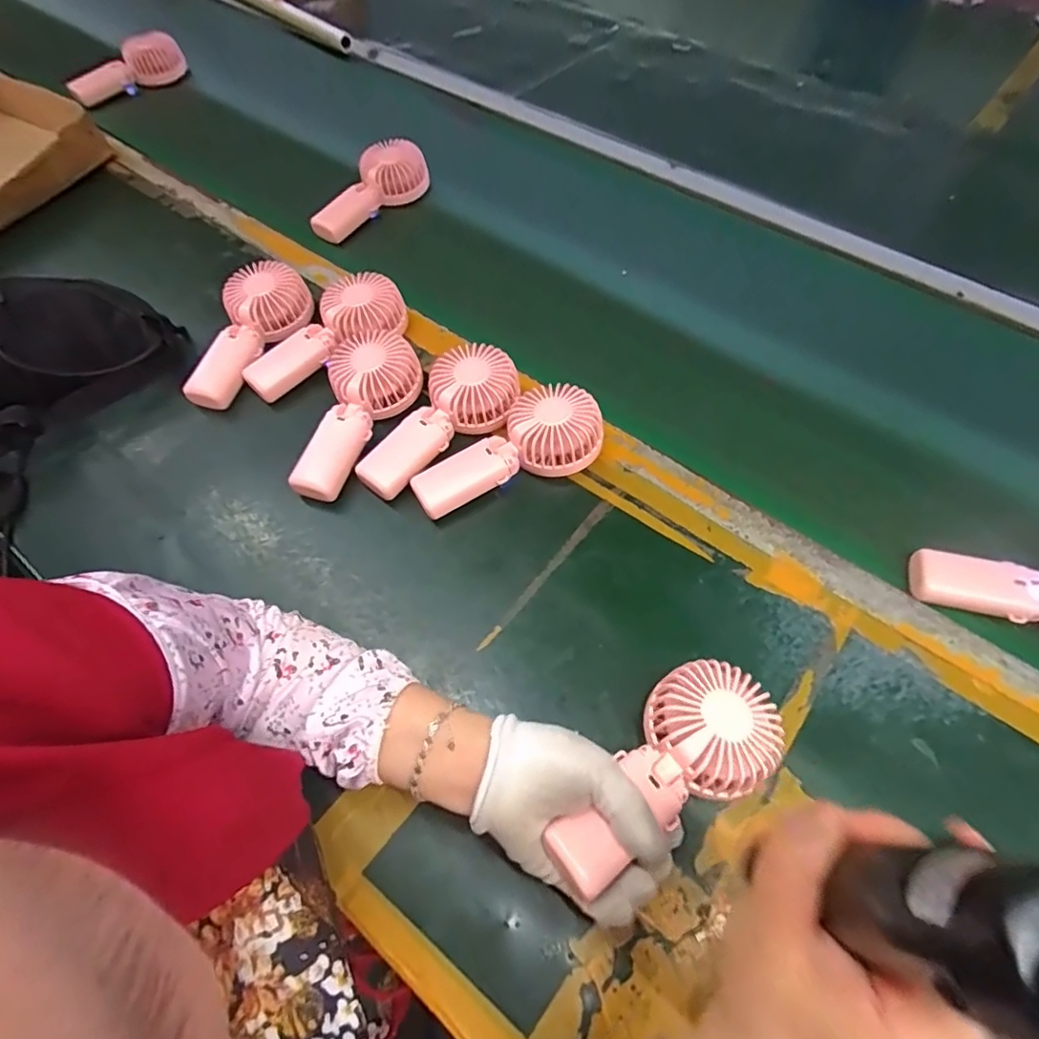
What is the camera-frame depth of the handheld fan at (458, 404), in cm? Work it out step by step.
Opposite edges: (500, 349), (387, 500)
True size across the view ≈ 18.1 cm
Size in pixels = √((500 - 387)² + (500 - 349)²) = 189 px
Focal length ≈ 560 px
Distance = focal length × true size / size in pixels = 560 × 18.1 / 189 = 53.6 cm
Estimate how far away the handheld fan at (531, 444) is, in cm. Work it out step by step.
Opposite edges: (410, 481), (602, 416)
True size across the view ≈ 18.6 cm
Size in pixels = √((602 - 410)² + (481 - 416)²) = 203 px
Distance = focal length × true size / size in pixels = 560 × 18.6 / 203 = 51.3 cm
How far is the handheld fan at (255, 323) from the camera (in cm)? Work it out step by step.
Opposite edges: (297, 272), (183, 394)
True size across the view ≈ 17.5 cm
Size in pixels = √((297 - 183)² + (394 - 272)²) = 167 px
Distance = focal length × true size / size in pixels = 560 × 17.5 / 167 = 58.7 cm
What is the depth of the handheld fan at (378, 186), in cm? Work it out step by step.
Opposite edges: (310, 222), (424, 157)
True size across the view ≈ 17.4 cm
Size in pixels = √((424 - 310)² + (222 - 157)²) = 131 px
Distance = focal length × true size / size in pixels = 560 × 17.4 / 131 = 74.4 cm
